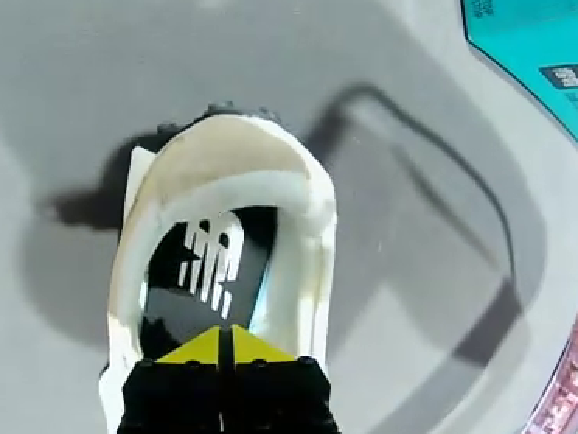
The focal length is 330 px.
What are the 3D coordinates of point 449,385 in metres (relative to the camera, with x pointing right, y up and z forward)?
(0.196, -0.191, 0.316)

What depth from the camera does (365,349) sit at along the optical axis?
0.251 metres

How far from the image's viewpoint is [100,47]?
148 mm

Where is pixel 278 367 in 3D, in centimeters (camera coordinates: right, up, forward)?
(-0.1, -4.2, 8.5)

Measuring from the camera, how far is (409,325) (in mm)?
265

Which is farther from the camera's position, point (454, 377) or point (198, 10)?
point (454, 377)

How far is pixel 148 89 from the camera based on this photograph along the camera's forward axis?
0.534 ft

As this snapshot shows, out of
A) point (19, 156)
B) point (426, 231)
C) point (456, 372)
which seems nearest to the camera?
point (19, 156)

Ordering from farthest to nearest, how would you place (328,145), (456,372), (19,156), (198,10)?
(456,372) → (328,145) → (198,10) → (19,156)

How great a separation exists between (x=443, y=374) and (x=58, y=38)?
1.460ft

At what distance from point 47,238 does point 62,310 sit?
0.047 m

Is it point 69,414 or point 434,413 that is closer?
point 69,414

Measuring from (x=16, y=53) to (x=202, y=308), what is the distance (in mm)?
186

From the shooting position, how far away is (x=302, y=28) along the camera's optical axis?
0.622 feet

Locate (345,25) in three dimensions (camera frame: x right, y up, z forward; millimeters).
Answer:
(45, 131, 200)

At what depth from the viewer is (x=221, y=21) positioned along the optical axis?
17.1cm

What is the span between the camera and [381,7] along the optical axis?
20.9cm

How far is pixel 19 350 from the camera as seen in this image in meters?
0.154

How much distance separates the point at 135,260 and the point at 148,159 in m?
0.081

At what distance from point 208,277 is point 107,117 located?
0.344 feet

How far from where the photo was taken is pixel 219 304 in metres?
0.155

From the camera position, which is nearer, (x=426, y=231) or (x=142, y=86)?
(x=142, y=86)

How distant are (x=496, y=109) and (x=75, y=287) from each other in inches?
15.15
